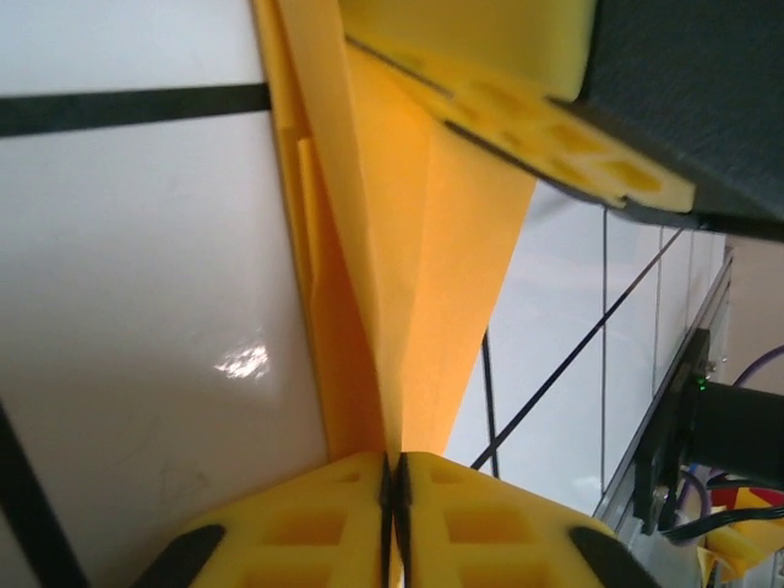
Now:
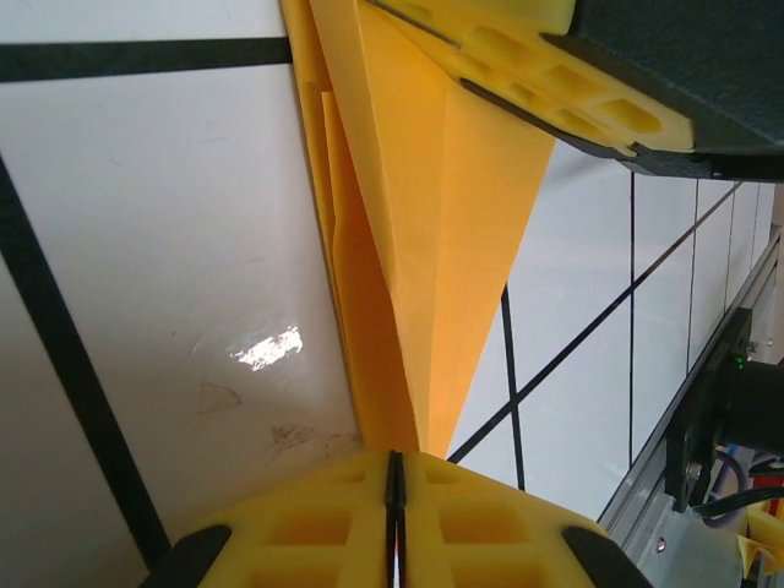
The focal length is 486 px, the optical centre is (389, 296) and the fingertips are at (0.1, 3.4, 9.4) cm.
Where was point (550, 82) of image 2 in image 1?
[547, 137]
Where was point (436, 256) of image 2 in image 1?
[418, 303]
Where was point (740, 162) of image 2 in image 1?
[732, 220]
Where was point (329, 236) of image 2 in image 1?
[307, 289]
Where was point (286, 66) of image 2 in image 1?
[264, 114]
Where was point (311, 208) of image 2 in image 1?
[289, 257]
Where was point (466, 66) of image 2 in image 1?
[453, 111]
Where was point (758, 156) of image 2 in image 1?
[756, 220]
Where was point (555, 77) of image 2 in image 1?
[553, 134]
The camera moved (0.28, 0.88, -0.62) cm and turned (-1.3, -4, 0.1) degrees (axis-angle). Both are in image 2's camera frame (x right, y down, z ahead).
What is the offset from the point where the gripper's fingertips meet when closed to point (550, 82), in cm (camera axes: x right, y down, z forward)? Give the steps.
Same point in image 1: (547, 137)
Lens distortion: small
With the camera's turn undone = (547, 137) rotated by (1.3, 4, -0.1) degrees = (587, 120)
Parallax in y = 120 - 82 = 38 px
Pixels from centre = 120 - 296 = -176 px
Depth = (focal length × move down - pixels from centre × move ahead) / parallax = (486 × 0.88 - (-176) × (-0.62)) / 38 = (427.68 - 109.12) / 38 = 318.56 / 38 = 8.4 cm
Right of the camera = (x - centre x) × depth / focal length = (550 - 389) × 8.4 / 486 = 2.8 cm
Down from the camera = (y - centre y) × depth / focal length = (82 - 296) × 8.4 / 486 = -3.7 cm
Offset = (right, down, depth) - fingertips = (2.8, -3.7, 8.4) - (0.1, 3.4, 9.4) = (2.7, -7.1, -1.0) cm
Between the fingers? no
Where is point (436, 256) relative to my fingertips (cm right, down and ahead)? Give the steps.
Same point in image 1: (418, 303)
Lens distortion: small
With the camera's turn undone = (418, 303) rotated by (1.3, 4, -0.1) degrees = (452, 292)
Parallax in y = 292 - 256 = 36 px
Pixels from centre = 292 - 296 = -4 px
Depth = (focal length × move down - pixels from centre × move ahead) / parallax = (486 × 0.88 - (-4) × (-0.62)) / 36 = (427.68 - 2.48) / 36 = 425.2 / 36 = 11.8 cm
Right of the camera = (x - centre x) × depth / focal length = (436 - 389) × 11.8 / 486 = 1.1 cm
Down from the camera = (y - centre y) × depth / focal length = (256 - 296) × 11.8 / 486 = -1.0 cm
Offset = (right, down, depth) - fingertips = (1.1, -1.0, 11.8) - (0.1, 3.4, 9.4) = (1.0, -4.4, 2.4) cm
Between the fingers? no
